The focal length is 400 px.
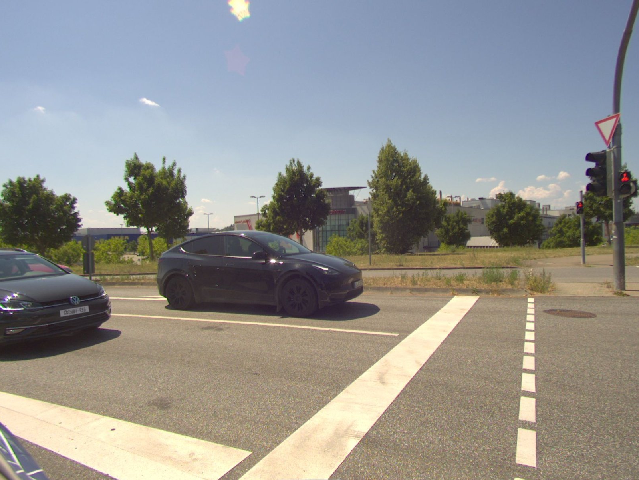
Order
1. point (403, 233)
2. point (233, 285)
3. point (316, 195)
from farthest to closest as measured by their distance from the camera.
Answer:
point (316, 195) > point (403, 233) > point (233, 285)

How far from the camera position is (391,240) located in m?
28.9

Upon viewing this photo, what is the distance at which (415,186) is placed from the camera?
2833 centimetres

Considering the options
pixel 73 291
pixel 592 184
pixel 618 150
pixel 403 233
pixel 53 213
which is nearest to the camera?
pixel 73 291

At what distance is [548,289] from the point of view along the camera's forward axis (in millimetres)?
9523

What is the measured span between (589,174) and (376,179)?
23.0m

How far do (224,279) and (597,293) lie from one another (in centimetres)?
866

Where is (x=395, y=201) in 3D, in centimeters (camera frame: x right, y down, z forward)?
(542, -270, 2863)

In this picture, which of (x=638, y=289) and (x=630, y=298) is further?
(x=638, y=289)

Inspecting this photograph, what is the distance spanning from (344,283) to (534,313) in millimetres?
3509

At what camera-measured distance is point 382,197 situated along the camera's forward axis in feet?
93.5

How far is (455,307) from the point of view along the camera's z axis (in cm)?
807

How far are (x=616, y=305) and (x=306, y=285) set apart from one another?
6286mm

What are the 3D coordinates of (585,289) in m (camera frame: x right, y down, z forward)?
(6.91, 1.23, 10.39)

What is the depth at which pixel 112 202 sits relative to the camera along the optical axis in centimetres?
2893

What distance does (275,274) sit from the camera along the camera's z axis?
7.49m

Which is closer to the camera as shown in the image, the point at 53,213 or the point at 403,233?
the point at 403,233

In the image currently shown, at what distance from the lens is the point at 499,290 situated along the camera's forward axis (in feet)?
31.0

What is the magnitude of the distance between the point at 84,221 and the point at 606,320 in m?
43.5

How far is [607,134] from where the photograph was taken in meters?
10.4

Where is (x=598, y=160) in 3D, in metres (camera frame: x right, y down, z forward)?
(7.13, -1.98, 10.20)

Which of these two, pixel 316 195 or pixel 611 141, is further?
pixel 316 195

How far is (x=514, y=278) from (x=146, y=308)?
10.0 metres
